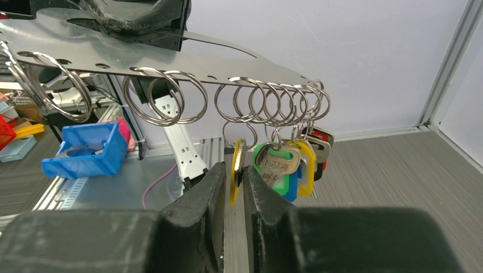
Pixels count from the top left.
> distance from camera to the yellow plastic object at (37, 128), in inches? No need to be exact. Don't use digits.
One hundred one inches
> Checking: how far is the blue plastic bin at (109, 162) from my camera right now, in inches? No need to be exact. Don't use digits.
Thirty inches
